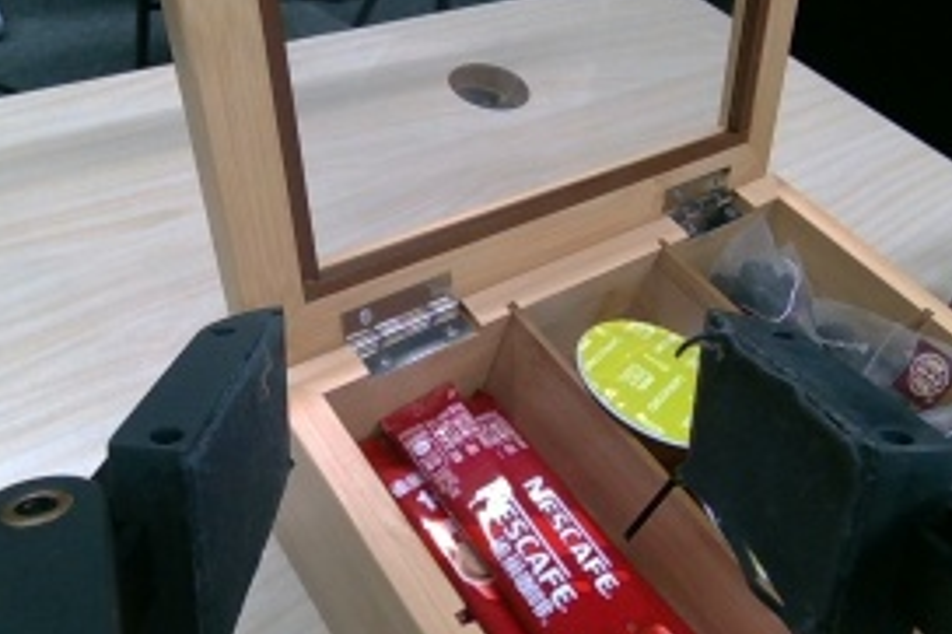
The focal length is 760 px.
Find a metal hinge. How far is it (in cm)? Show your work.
Pixel: (411, 320)
Edge pixels: (393, 296), (418, 354)
Size in pixels = √((418 − 393)² + (354 − 296)²) = 63 px
Real size ≈ 1.8 cm
Depth = focal length × real size / size in pixels = 760 × 1.8 / 63 = 21.7 cm
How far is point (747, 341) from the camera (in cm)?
9.3
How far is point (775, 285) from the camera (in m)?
0.264
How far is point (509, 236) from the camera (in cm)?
23.8
